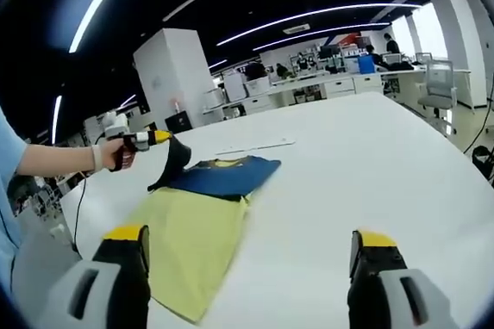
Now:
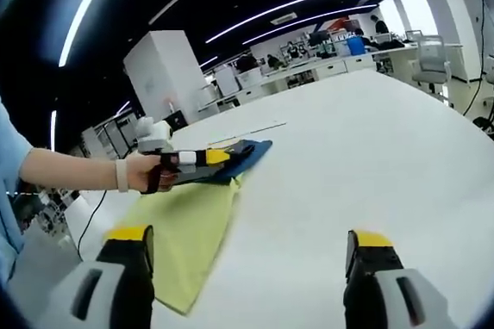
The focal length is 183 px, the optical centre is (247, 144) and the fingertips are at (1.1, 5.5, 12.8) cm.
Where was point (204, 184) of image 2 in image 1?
[213, 197]
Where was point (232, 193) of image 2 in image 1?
[242, 211]
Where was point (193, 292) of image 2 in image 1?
[203, 304]
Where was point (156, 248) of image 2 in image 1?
[152, 250]
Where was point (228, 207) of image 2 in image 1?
[238, 226]
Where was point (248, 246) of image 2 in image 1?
[258, 264]
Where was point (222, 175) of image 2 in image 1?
[232, 191]
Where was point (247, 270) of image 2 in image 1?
[256, 286]
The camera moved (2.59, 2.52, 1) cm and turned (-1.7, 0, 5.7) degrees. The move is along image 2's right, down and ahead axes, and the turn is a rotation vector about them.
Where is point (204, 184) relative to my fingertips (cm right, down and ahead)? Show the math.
In image 1: (213, 197)
Lens distortion: small
With the camera's turn undone = (213, 197) rotated by (1.7, 0, -5.7) degrees = (218, 194)
Disparity in x = 218 − 204 = 14 px
Pixels from centre = 218 − 247 = -29 px
Depth = (focal length × move right − pixels from centre × move ahead) ÷ disparity = (183 × 2.59 − (-29) × 1) ÷ 14 = (473.97 − (-29)) ÷ 14 = 502.97 ÷ 14 = 35.9 cm
Right of the camera ≈ -8.6 cm
Down from the camera ≈ 8.1 cm
Offset = (right, down, depth) − fingertips = (-8.6, 8.1, 35.9) − (1.1, 5.5, 12.8) = (-9.7, 2.6, 23.1) cm
Would the fingertips close on that exact spot? no
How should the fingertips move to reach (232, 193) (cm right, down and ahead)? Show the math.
In image 1: (242, 211)
Lens distortion: too large to triangulate
Depth ≈ 29.0 cm
Right of the camera = (x − centre x) × depth ÷ focal length = (232 − 247) × 29.0 ÷ 183 = -2.4 cm
Down from the camera = (y − centre y) × depth ÷ focal length = (193 − 144) × 29.0 ÷ 183 = 7.8 cm
Offset = (right, down, depth) − fingertips = (-2.4, 7.8, 29.0) − (1.1, 5.5, 12.8) = (-3.5, 2.3, 16.2) cm
Would the fingertips close on that exact spot? no
